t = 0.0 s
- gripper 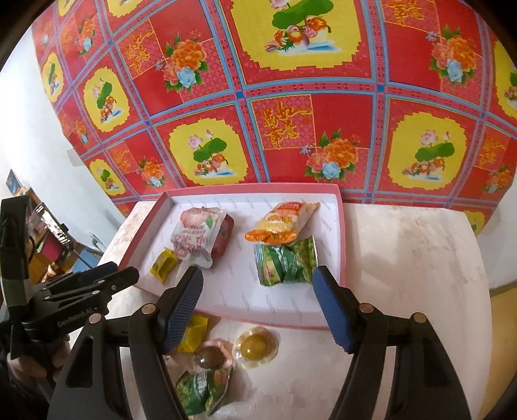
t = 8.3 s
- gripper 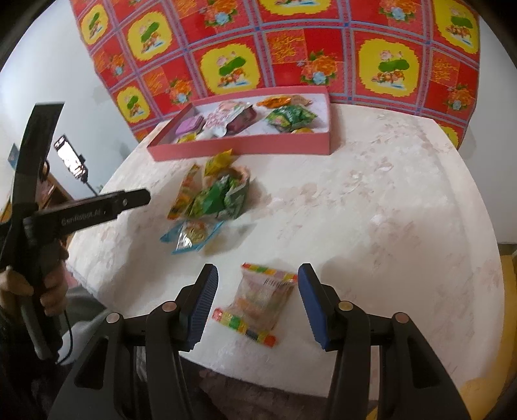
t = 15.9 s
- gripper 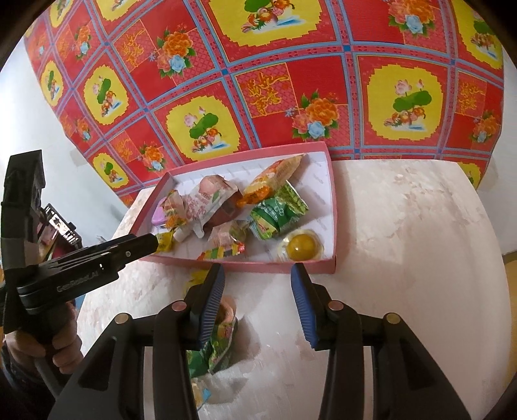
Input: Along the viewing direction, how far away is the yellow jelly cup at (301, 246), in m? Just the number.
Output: 0.176
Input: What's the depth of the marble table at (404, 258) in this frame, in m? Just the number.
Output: 0.147
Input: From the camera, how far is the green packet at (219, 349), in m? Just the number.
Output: 0.128
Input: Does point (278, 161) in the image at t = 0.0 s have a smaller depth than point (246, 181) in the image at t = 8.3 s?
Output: no
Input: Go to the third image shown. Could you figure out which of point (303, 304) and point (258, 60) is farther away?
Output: point (258, 60)
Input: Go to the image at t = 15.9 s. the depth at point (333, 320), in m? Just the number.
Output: 0.069
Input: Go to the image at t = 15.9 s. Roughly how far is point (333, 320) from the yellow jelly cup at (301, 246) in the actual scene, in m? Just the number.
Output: 0.108
